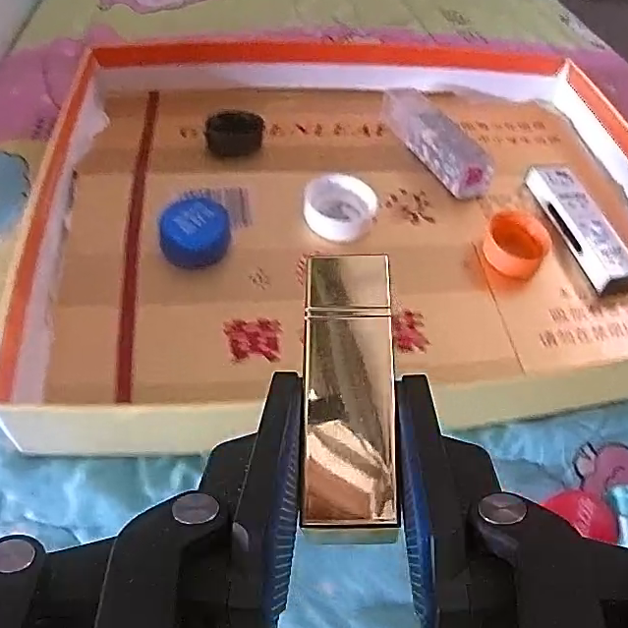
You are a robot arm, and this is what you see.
Query: Estimate the distance that separates the blue cap located at (194, 228) and the orange cap located at (515, 246). (Unit: millimeters)
Result: 142
Query: Estimate the orange cap located at (515, 246)'s real width, not how big it looks in the image. (Unit: millimeters)
Result: 30
Query: At what distance from the camera does the orange cap located at (515, 246) appear? (Unit: millimeters)
Result: 271
Query: Could you estimate how far the blue cap located at (194, 228) is from the camera? (Unit: millimeters)
Result: 234
Query: open gripper how much for the blue cap located at (194, 228)? (Unit: millimeters)
Result: 29
